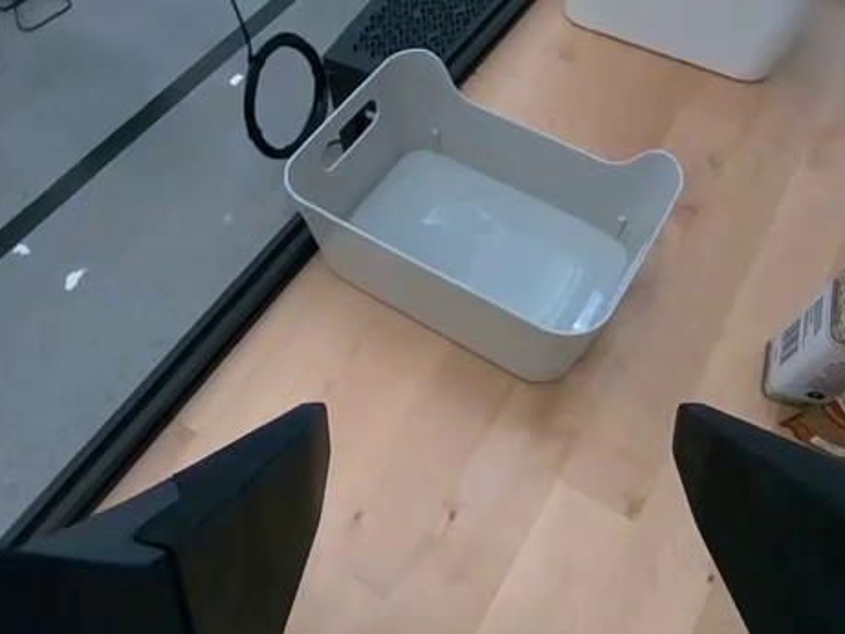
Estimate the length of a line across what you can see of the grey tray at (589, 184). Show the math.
Real span ≈ 14.2 cm
Edge pixels: (407, 316), (513, 124)
Span in pixels = √((513 - 407)² + (316 - 124)²) = 219 px
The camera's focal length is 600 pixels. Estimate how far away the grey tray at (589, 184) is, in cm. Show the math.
Distance = focal length · real span / span in pixels = 600 · 14.2 / 219 = 38.9 cm
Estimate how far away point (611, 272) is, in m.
0.388
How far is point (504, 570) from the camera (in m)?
0.307
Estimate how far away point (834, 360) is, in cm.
29.5
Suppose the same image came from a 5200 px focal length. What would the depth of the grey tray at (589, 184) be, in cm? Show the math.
Distance = focal length · real span / span in pixels = 5200 · 14.2 / 219 = 337.2 cm
